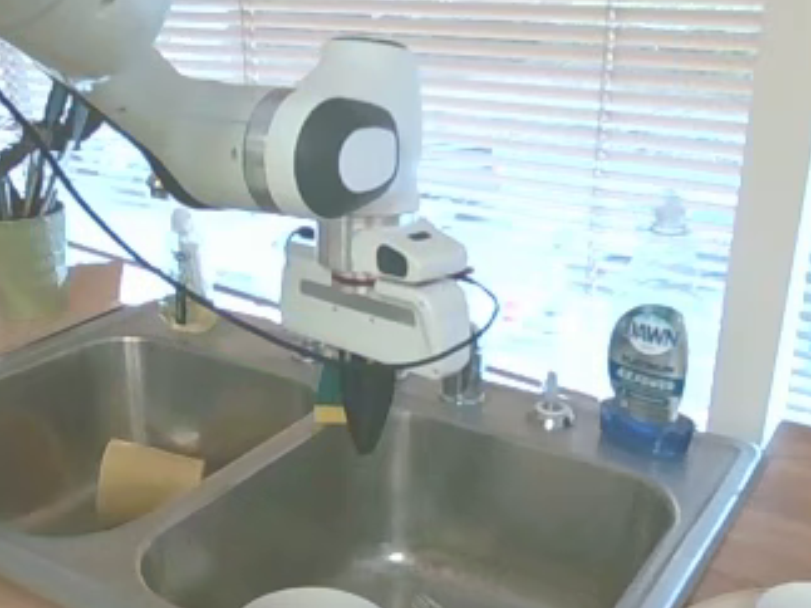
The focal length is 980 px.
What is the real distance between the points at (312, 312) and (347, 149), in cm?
21.4
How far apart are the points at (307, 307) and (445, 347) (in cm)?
15.8
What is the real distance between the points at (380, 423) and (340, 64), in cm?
31.1
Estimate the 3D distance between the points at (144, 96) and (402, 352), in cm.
27.8
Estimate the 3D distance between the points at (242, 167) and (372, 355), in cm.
21.1
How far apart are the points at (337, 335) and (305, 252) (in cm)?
7.9
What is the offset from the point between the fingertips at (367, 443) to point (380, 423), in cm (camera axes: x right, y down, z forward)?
1.1, -1.9, -1.4
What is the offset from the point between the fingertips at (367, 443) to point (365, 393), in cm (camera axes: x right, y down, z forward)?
-0.3, -4.5, -3.3
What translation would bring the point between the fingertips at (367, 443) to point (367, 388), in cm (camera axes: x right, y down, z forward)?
-0.1, -5.0, -3.7
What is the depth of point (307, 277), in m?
0.867
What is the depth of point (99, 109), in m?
0.666
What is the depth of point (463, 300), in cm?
77.7
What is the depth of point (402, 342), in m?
0.793
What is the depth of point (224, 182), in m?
0.716
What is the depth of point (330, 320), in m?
0.854
